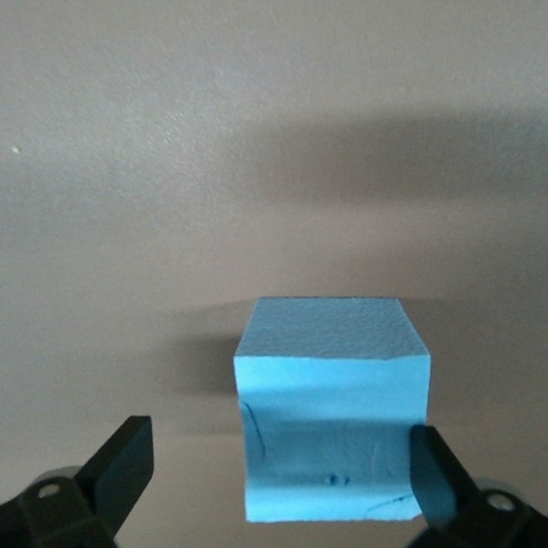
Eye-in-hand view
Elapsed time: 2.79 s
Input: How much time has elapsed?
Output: 2.79 s
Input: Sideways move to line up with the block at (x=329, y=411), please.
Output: 1.6cm to the right
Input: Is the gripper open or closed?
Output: It is open
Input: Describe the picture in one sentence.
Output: A light blue block with a few dark marks sits on a plain grey surface, with two black gripper fingers spread apart at the bottom of the view.
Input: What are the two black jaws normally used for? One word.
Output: Gripping
